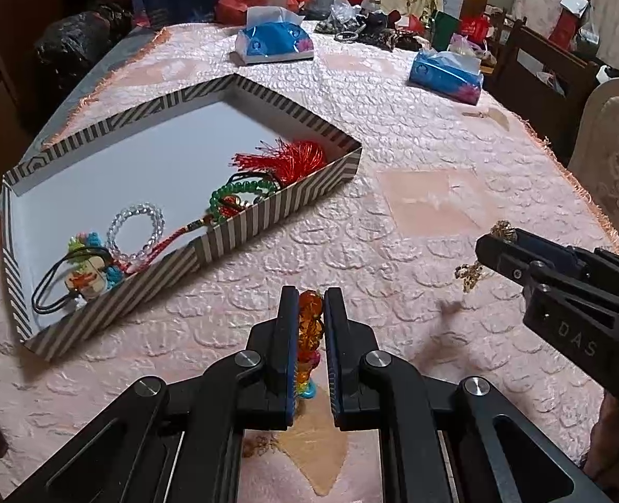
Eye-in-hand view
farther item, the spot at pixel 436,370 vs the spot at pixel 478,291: The spot at pixel 478,291
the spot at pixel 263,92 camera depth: 0.356 metres
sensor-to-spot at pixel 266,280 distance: 0.236 metres
